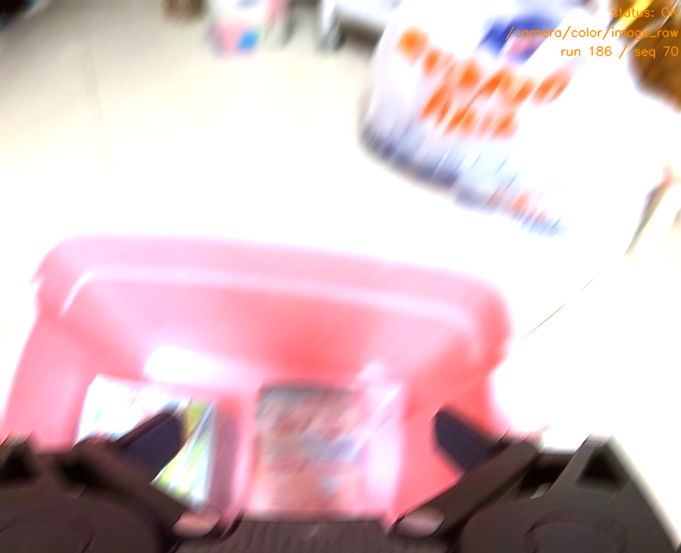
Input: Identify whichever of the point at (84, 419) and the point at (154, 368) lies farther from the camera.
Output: the point at (154, 368)
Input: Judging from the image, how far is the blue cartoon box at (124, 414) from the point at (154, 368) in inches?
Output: 3.7 inches
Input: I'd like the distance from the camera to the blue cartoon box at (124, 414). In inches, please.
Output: 8.1 inches
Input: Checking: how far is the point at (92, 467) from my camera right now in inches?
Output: 2.5 inches
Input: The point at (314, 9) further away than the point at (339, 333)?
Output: yes
